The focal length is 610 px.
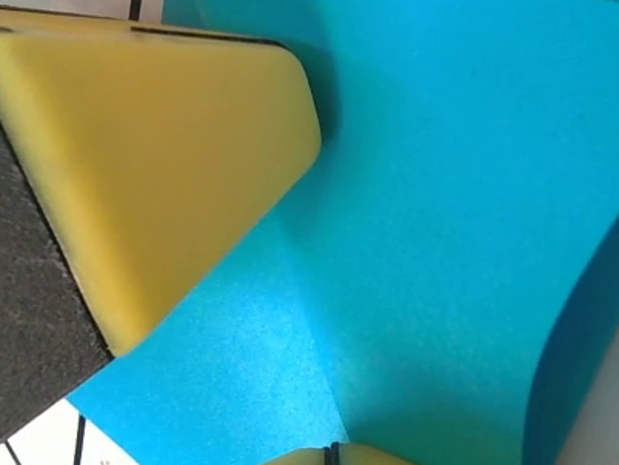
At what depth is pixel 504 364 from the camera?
0.073 metres

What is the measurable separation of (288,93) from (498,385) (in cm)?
4.5

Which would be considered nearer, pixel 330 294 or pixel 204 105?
pixel 204 105

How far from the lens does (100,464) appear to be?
16.2 cm

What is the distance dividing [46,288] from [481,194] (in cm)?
4.9

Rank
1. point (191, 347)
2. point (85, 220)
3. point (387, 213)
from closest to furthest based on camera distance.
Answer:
1. point (85, 220)
2. point (387, 213)
3. point (191, 347)

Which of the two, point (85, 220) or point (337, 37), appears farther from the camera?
point (337, 37)

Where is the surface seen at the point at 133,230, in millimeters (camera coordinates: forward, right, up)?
(63, -18, 0)

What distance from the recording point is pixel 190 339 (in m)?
0.121

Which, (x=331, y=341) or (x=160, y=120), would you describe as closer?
(x=160, y=120)

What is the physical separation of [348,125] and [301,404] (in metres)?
0.047

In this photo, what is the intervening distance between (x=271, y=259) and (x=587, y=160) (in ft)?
0.169

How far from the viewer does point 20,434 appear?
0.207 metres

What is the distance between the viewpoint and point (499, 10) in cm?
6.8

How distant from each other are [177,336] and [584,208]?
86 mm

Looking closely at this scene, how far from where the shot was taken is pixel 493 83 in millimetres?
69

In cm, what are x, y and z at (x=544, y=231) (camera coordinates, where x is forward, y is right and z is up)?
(6.8, 2.6, 0.0)

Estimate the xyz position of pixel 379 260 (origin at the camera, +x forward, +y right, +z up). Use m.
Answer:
(0.083, 0.010, -0.004)

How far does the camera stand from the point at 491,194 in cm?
7.1

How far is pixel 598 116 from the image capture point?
62 millimetres

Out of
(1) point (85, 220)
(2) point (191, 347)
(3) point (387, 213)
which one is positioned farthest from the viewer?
(2) point (191, 347)

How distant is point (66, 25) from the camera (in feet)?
0.233
